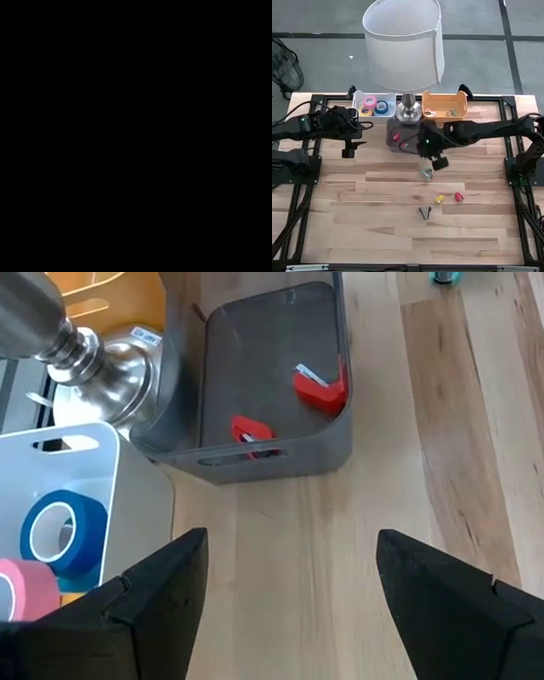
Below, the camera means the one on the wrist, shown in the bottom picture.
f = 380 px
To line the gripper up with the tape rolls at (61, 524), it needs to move 16 cm to the left.
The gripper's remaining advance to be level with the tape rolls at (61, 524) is 15 cm.
